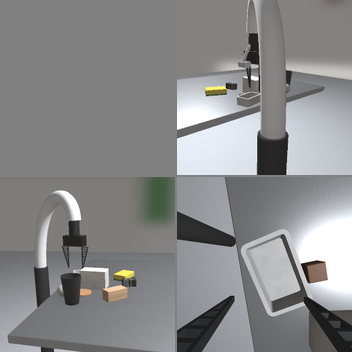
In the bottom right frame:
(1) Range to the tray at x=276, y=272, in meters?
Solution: 0.168 meters
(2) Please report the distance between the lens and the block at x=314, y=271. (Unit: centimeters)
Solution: 14.1 centimeters
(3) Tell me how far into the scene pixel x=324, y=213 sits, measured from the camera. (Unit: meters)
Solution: 0.157 meters
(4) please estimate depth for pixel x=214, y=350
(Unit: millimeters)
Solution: 951 millimeters
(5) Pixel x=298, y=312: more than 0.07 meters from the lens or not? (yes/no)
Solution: yes
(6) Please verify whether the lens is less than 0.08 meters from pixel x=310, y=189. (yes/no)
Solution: no
